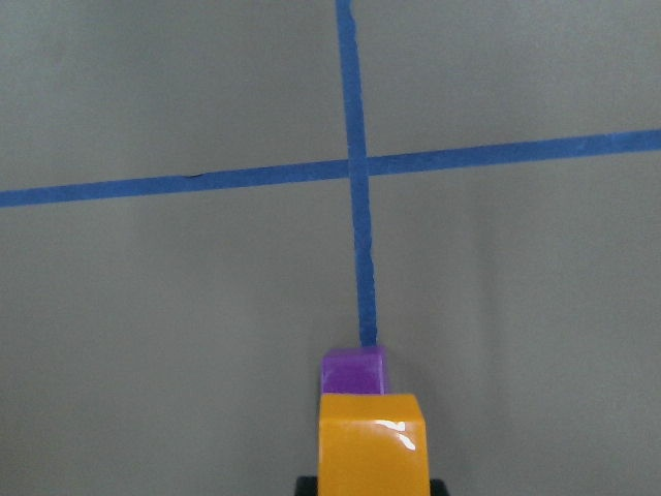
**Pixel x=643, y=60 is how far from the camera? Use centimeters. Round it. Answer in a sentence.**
Pixel x=643, y=60 sits 23 cm from the camera.

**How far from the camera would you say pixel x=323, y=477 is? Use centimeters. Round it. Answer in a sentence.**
The depth at pixel x=323, y=477 is 13 cm.

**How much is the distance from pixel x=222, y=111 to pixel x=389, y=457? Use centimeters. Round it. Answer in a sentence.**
The Euclidean distance from pixel x=222, y=111 to pixel x=389, y=457 measures 21 cm.

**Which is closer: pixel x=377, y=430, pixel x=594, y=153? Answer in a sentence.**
The nearer to the camera, of pixel x=377, y=430 and pixel x=594, y=153, is pixel x=377, y=430.

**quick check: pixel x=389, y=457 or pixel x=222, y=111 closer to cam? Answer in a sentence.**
Of pixel x=389, y=457 and pixel x=222, y=111, the shallower in depth is pixel x=389, y=457.

